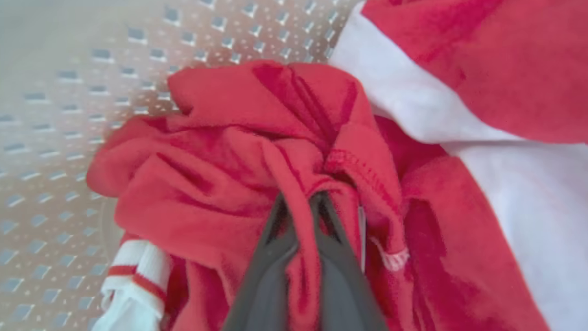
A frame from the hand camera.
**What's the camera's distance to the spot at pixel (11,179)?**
about 13.2 centimetres

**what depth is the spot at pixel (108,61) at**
about 11.4 centimetres

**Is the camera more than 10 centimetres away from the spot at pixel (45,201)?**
yes

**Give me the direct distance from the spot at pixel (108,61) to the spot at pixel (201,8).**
about 3.9 centimetres

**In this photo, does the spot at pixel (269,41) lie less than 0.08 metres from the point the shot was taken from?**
no

